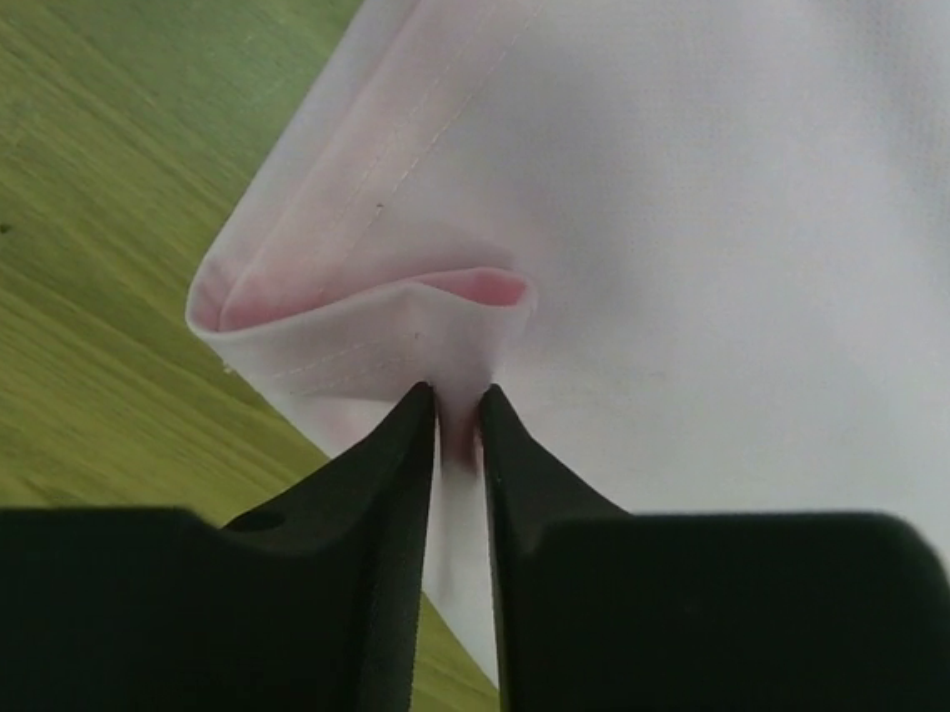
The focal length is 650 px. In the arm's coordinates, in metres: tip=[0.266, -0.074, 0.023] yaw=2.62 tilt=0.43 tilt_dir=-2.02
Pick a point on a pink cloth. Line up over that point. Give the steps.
Pink cloth: pixel (744, 212)
Where the gripper would land: (458, 375)
Gap right in the picture ≈ 0.062 m
Gap up in the picture ≈ 0.038 m
Picture right, in the arm's axes = (cos(yaw), sin(yaw)) = (cos(2.62), sin(2.62)) = (-0.867, 0.498)
Picture up, in the arm's axes = (-sin(yaw), cos(yaw)) = (-0.498, -0.867)
Move = gap right * picture right + gap up * picture up = 0.062 * (-0.867, 0.498) + 0.038 * (-0.498, -0.867) = (-0.073, -0.002) m
Goal = tip + move = (0.266, -0.074) + (-0.073, -0.002) = (0.193, -0.076) m
Length of the move = sqrt((-0.073)^2 + (-0.002)^2) = 0.073 m
Lined up before the move (within 0.02 m)? 0.073 >= 0.02, so no
